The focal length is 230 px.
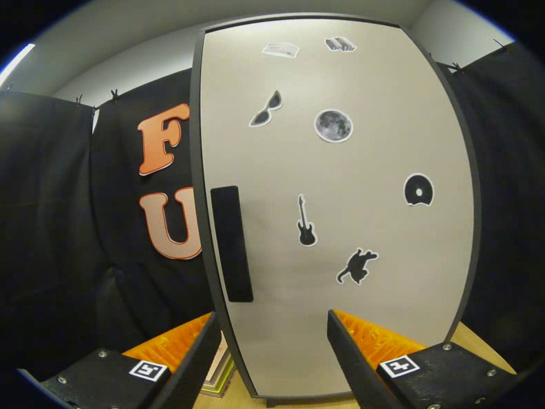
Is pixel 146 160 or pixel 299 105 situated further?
pixel 146 160

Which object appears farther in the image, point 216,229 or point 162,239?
point 162,239

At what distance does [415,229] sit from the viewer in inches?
8.41

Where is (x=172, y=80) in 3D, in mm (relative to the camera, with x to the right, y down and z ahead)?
(-443, -649, 796)

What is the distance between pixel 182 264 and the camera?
836 mm

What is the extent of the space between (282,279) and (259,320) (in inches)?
2.78

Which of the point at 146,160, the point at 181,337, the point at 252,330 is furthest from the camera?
the point at 146,160

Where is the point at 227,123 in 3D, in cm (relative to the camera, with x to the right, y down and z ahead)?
(-5.0, -10.4, 23.4)

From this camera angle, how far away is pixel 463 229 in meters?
0.200

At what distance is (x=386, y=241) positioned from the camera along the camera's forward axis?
8.64 inches

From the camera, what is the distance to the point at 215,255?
235 millimetres

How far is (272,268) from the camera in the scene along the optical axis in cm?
23.3

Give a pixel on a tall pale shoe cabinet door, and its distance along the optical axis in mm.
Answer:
(334, 206), 226 mm

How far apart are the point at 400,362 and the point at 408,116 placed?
0.268m

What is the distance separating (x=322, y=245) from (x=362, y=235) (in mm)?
45

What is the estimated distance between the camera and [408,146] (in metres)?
0.213

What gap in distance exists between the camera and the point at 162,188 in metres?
0.822

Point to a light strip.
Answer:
(9, 69)

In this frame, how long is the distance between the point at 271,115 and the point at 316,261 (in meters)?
0.188
